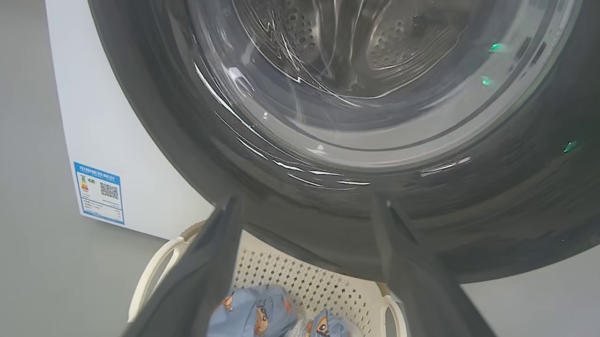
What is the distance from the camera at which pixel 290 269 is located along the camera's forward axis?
507mm

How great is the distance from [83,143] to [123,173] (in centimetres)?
6.3

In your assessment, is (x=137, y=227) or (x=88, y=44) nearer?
(x=88, y=44)

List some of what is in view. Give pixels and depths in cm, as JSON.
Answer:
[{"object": "big white washing machine", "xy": [82, 76], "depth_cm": 38.8}]

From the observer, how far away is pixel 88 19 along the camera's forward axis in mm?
347

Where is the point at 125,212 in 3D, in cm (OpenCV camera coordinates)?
(-26.9, 7.0, 52.1)

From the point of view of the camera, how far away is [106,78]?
0.384 m

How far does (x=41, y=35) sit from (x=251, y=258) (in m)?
1.007

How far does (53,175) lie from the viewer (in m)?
0.620

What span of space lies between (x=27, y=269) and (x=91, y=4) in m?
0.395

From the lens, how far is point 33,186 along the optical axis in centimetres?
58.9

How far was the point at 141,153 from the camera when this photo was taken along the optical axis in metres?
0.446

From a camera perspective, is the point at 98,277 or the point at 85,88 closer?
the point at 85,88

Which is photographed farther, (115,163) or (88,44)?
(115,163)

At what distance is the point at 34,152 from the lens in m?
0.648

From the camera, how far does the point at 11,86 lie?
778mm

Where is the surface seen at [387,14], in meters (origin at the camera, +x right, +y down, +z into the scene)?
(0.095, -0.165, 0.345)

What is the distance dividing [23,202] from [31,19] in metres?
0.824
